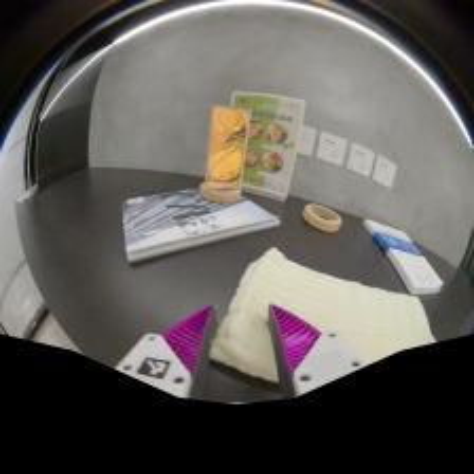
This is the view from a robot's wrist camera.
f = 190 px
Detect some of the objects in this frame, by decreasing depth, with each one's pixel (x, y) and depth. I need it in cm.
book: [269, 159]; 49.3 cm
white wall socket: [307, 136]; 46.7 cm
white wall socket: [331, 149]; 46.2 cm
beige tape roll: [316, 214]; 45.9 cm
white wall socket: [360, 159]; 44.3 cm
beige tape roll: [231, 195]; 43.3 cm
white wall socket: [386, 172]; 42.5 cm
book: [161, 223]; 32.3 cm
pale yellow cloth: [375, 322]; 18.3 cm

